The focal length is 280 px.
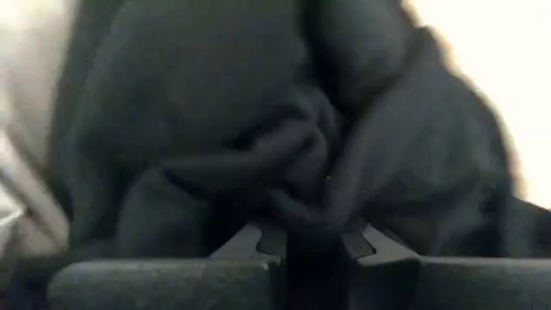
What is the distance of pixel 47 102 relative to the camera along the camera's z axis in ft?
0.362

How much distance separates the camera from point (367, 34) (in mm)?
91

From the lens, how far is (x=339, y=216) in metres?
0.076

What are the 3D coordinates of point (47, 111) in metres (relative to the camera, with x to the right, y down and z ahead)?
(-0.092, -0.018, 0.111)

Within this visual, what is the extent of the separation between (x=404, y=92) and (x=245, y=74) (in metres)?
0.056

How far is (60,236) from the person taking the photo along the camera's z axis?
0.121 m

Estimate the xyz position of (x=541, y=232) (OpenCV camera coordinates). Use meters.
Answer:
(0.127, 0.036, 0.132)

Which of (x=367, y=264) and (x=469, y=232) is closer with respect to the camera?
(x=367, y=264)

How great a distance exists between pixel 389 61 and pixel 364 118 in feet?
0.069

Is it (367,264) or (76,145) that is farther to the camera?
(76,145)

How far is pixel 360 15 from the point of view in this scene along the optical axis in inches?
3.53

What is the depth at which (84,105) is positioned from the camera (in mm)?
97

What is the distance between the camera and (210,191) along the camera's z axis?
97 millimetres

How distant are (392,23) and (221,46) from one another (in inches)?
2.33

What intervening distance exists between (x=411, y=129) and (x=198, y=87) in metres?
0.076

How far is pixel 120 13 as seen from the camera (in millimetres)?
90

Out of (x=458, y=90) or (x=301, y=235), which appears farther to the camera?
(x=458, y=90)
